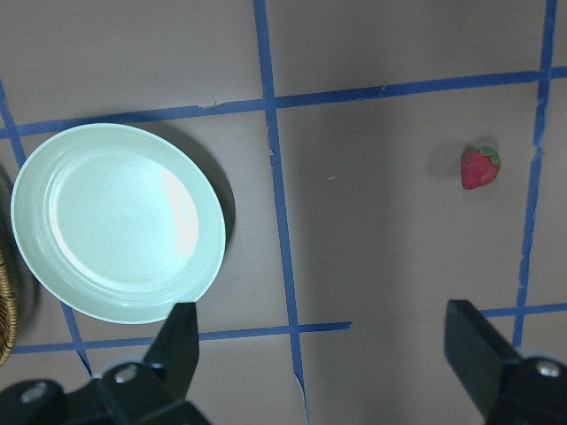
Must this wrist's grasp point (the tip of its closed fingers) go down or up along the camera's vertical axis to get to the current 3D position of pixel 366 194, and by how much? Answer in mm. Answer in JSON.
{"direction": "up", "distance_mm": 55}

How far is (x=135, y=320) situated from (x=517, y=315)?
1.289 feet

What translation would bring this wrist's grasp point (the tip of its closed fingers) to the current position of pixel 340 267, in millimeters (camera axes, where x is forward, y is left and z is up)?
(258, -39, -18)

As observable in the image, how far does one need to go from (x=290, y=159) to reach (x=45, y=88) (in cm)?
22.4

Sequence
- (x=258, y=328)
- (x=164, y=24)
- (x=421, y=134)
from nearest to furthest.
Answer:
(x=164, y=24) < (x=421, y=134) < (x=258, y=328)

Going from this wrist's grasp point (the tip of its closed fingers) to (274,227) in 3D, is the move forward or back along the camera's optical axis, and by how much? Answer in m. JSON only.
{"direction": "forward", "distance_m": 0.244}

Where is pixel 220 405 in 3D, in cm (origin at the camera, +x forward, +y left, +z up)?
(47.9, 8.2, -22.5)

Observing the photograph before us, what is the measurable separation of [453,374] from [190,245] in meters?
0.321

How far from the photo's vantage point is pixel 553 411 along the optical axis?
0.084 metres

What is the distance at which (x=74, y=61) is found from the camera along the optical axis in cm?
35.5

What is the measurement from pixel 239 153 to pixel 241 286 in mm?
138

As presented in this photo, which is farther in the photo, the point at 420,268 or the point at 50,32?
the point at 420,268

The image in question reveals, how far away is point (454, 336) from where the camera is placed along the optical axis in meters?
0.137

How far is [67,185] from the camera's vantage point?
386mm

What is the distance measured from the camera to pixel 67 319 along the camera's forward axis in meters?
0.442

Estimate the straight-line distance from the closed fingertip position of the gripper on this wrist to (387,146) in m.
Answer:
0.249

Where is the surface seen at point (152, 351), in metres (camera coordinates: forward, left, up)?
(0.111, 0.037, -0.038)

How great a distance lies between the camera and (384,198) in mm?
392

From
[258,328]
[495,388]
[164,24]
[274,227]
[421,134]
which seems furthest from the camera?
[258,328]

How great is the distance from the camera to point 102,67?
14.02 inches

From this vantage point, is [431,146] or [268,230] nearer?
[431,146]

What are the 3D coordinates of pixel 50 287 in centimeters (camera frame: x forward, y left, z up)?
(39.8, 23.2, -7.3)

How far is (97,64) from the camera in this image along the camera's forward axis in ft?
1.166

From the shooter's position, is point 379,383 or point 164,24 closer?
point 164,24

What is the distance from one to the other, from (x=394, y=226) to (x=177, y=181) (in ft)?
0.688

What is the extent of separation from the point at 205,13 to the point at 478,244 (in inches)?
12.95

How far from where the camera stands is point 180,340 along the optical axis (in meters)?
0.122
